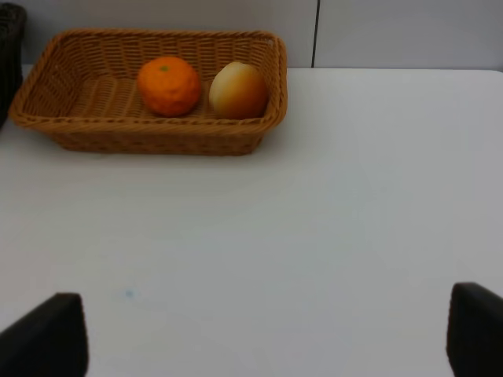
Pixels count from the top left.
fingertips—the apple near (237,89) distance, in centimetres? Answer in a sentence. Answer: The gap from the gripper tips to the apple near (237,89) is around 43.0 cm.
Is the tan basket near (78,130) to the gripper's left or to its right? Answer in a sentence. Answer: To bring the tool in line with the tan basket near (78,130), nudge it left.
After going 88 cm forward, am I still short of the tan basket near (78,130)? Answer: No.
